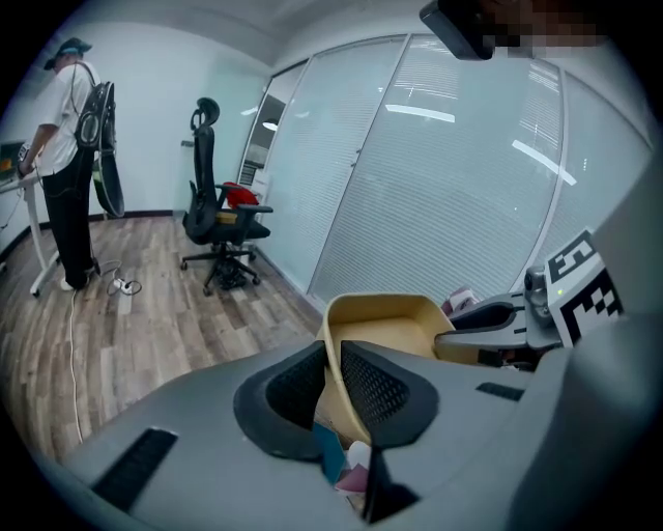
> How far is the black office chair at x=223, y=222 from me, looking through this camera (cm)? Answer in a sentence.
It's 92.5cm away.
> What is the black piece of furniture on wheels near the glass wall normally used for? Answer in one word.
Sitting
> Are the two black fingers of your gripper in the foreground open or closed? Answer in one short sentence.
They are nearly closed, with only a narrow gap between their tips.
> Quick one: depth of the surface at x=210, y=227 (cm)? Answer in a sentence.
That's 76.2cm.
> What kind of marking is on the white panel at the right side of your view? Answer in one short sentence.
It has a blocky black-and-white square marker pattern.
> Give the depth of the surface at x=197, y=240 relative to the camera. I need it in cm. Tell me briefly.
Roughly 78.2cm.
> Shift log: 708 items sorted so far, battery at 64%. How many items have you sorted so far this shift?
708 items
